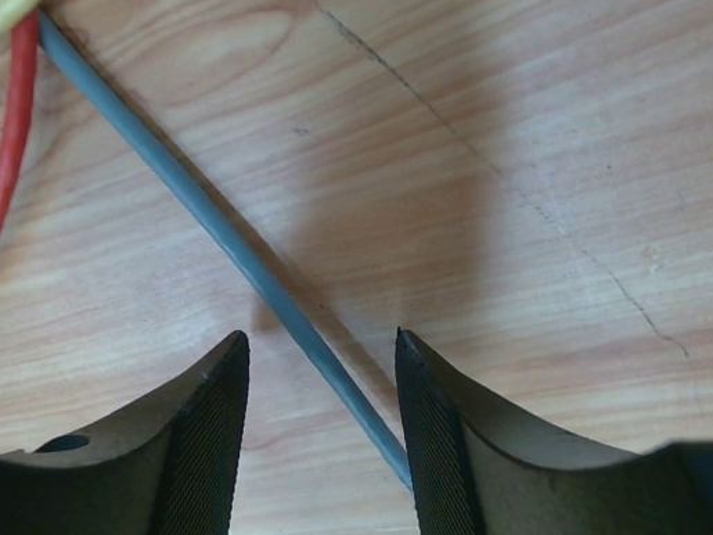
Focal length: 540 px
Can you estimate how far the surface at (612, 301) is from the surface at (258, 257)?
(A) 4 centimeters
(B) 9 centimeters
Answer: B
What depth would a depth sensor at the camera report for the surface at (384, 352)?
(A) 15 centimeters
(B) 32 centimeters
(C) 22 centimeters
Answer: A
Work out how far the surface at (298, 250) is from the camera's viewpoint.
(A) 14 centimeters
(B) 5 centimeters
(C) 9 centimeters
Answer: A
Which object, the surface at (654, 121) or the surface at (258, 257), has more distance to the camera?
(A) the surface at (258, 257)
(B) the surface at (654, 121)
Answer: A
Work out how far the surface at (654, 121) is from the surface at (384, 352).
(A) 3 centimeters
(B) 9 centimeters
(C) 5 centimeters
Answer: B
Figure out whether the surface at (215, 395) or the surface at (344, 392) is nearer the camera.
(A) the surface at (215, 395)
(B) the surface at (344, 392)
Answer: A
